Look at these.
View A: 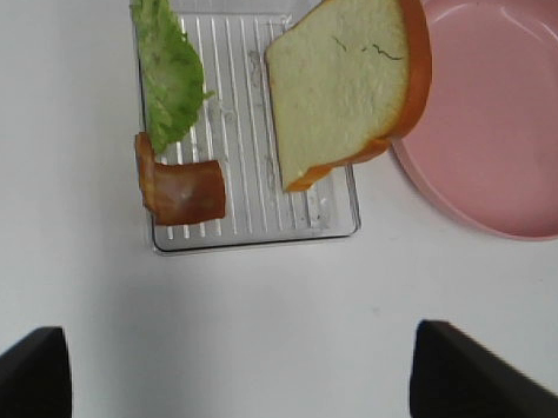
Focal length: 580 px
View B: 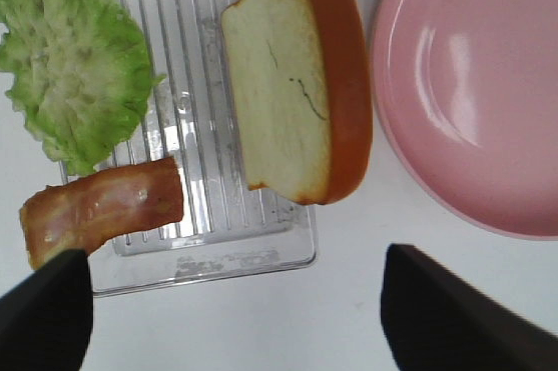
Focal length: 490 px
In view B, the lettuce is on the left.
